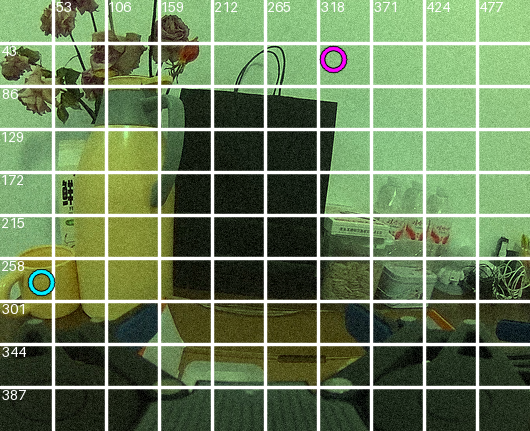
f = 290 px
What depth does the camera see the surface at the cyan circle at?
28.1 cm
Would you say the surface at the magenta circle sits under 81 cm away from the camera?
yes
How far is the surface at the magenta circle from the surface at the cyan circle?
62.4 cm
